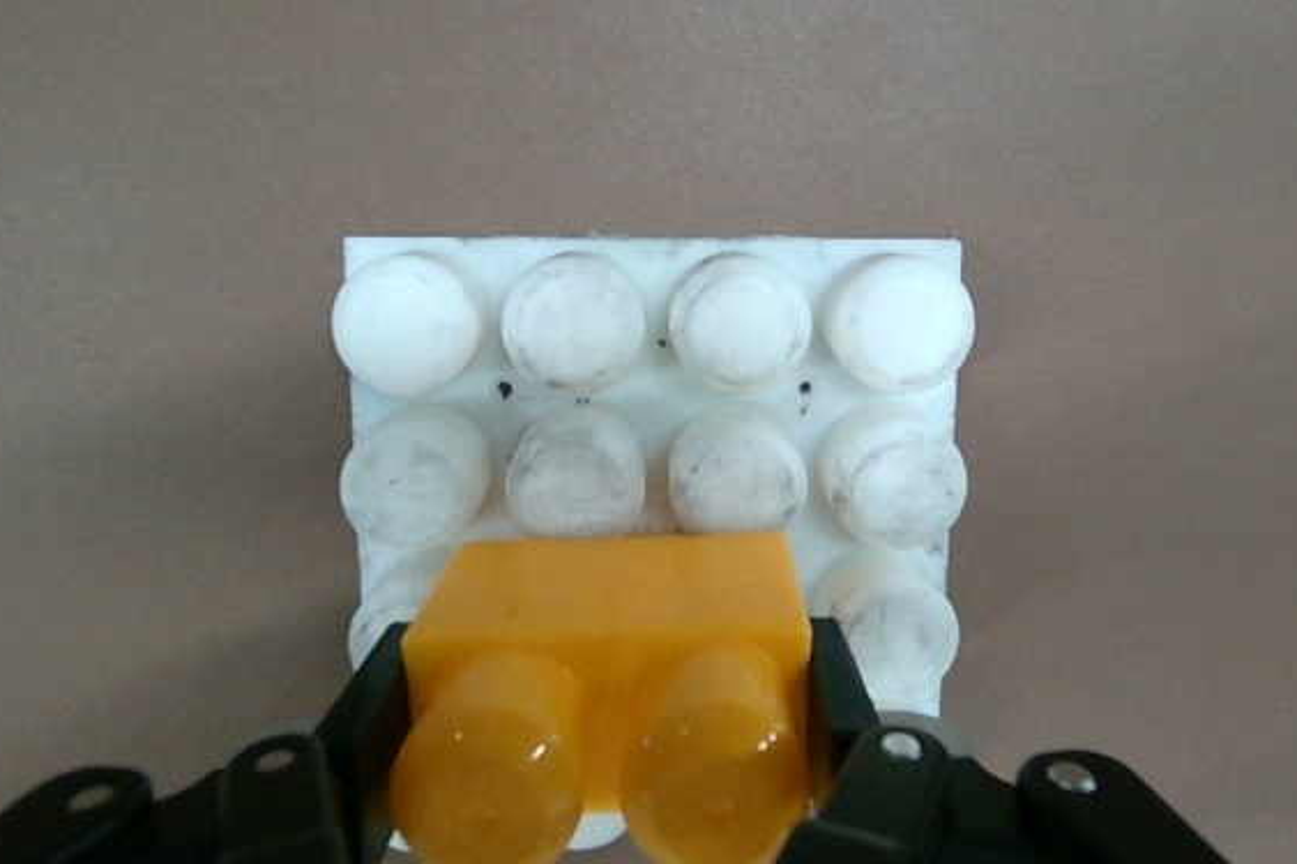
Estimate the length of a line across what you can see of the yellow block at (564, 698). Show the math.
Physical size ≈ 5.9 cm
Endpoints: (411, 698), (805, 698)
Apparent size = 805 − 411 = 394 px
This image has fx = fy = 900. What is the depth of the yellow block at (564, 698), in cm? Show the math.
Depth = focal length × physical size ÷ apparent size = 900 × 5.9 ÷ 394 = 13.5 cm
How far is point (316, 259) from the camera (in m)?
0.183
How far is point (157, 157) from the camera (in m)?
0.180
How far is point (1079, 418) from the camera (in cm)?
19.3
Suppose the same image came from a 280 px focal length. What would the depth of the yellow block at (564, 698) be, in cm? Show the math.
Depth = focal length × physical size ÷ apparent size = 280 × 5.9 ÷ 394 = 4.2 cm
